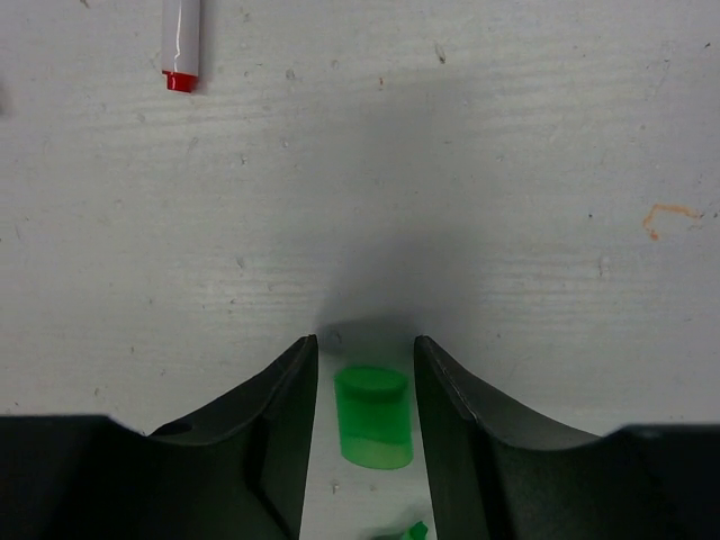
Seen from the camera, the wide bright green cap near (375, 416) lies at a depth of 149 mm.
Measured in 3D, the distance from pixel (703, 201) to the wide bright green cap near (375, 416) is 120 mm.
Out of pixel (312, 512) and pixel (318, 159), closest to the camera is pixel (318, 159).
